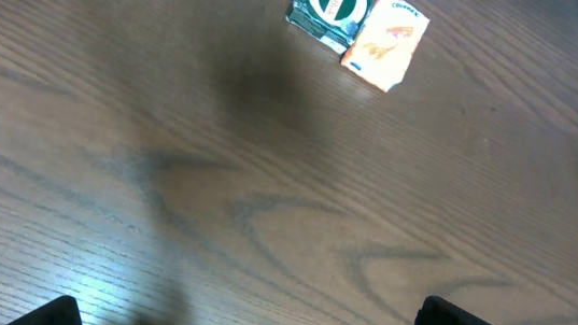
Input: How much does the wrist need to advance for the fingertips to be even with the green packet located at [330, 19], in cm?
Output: Approx. 25.6 centimetres.
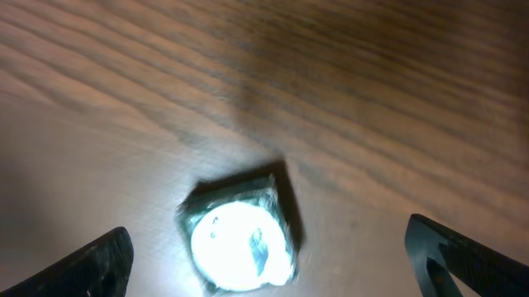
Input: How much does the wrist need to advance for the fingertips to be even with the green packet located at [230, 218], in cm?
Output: Approx. 5.1 centimetres.
